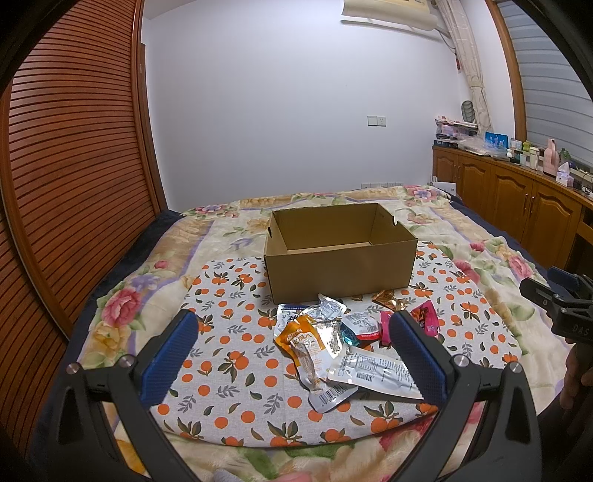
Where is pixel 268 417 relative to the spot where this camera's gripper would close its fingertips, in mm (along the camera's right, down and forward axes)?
(-36, 207, 123)

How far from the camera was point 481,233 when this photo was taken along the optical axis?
69.3 centimetres

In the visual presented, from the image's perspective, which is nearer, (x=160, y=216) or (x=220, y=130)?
(x=160, y=216)

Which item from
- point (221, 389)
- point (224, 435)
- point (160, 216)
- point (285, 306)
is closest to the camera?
point (224, 435)

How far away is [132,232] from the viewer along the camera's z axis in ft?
2.410

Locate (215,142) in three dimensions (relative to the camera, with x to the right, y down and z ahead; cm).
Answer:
(-66.4, -87.2, 170.4)

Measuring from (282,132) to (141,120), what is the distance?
1.199 meters

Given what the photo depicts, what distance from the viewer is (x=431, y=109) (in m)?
1.567

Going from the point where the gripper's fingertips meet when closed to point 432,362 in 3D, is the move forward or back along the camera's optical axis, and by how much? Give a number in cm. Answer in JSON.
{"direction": "back", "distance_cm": 6.4}

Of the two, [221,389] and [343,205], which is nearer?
[221,389]

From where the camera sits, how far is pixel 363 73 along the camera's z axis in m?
1.459

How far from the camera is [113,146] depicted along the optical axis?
0.593 metres

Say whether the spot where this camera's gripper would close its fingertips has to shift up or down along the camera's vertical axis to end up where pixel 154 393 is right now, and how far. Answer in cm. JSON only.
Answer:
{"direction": "down", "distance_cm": 2.2}

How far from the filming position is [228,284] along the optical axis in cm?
55.2

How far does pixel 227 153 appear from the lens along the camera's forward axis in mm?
1759

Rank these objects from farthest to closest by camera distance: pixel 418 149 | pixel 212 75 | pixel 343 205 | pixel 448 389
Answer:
pixel 418 149, pixel 212 75, pixel 343 205, pixel 448 389

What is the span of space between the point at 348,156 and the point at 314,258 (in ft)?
5.485

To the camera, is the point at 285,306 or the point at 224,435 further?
the point at 285,306

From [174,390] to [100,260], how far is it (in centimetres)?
54.5

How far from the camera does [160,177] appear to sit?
175.7 centimetres

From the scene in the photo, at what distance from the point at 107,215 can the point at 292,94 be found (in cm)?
160.7

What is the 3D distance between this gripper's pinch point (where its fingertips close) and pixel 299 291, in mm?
331

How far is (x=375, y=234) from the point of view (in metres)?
0.624

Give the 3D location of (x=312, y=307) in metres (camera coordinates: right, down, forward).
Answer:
(0.035, 0.120, 0.436)

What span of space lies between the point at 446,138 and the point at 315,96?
3.983 feet

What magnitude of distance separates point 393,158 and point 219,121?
60.96 inches

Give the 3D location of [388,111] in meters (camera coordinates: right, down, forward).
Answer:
(0.817, -1.177, 1.617)
